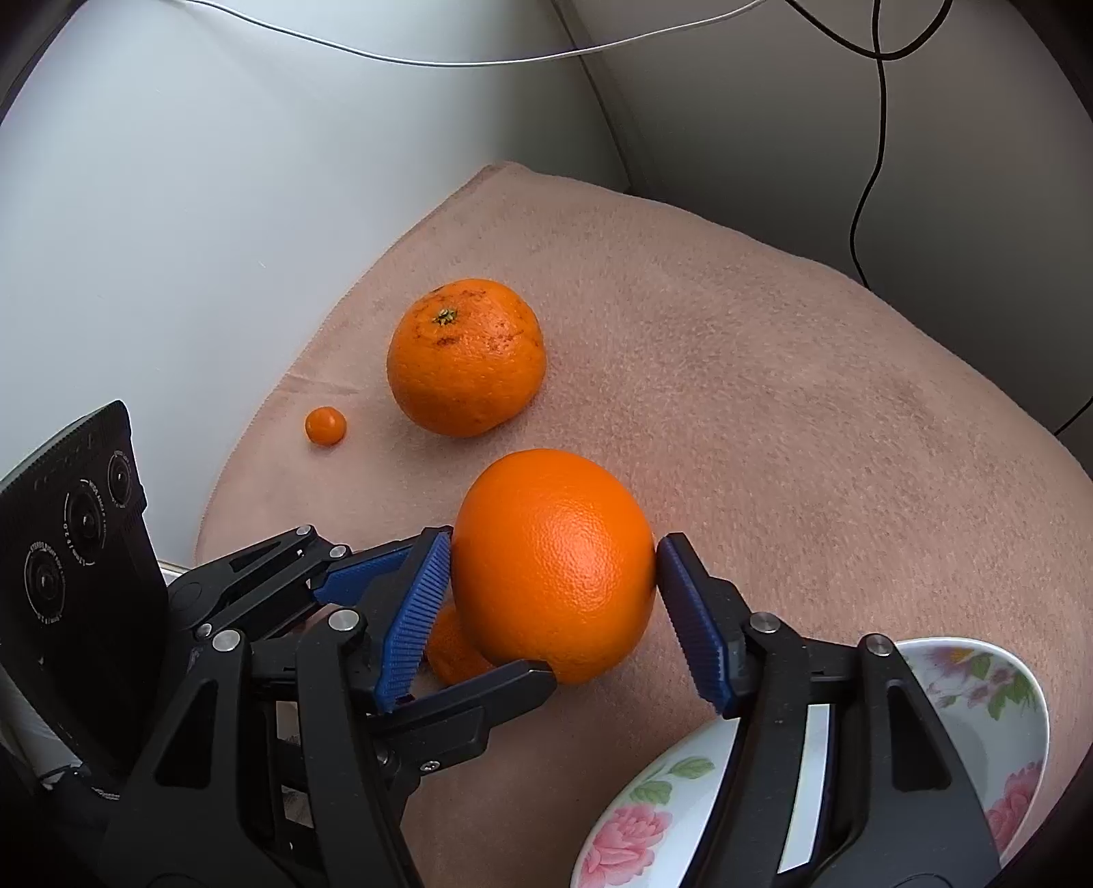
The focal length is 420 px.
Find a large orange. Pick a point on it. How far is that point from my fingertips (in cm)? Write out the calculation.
Where the fingertips would meet: at (552, 547), depth ~ 12.9 cm
Large orange: at (552, 544), depth ~ 10.4 cm
Ahead = object depth - fingertip depth = 10.4 - 12.9 = -2.5 cm
Right of the fingertips ~ 0.0 cm
Down from the fingertips ~ -0.8 cm
Distance = sqrt(ahead**2 + right**2 + down**2) = sqrt((-2.5)**2 + 0.0**2 + (-0.8)**2) = 2.6 cm
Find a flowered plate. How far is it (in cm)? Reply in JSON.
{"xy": [688, 778], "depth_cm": 8.7}
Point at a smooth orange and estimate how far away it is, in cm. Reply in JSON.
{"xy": [453, 658], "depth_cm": 13.0}
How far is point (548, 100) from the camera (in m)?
0.293
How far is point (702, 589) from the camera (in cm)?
8.8
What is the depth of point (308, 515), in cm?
22.4
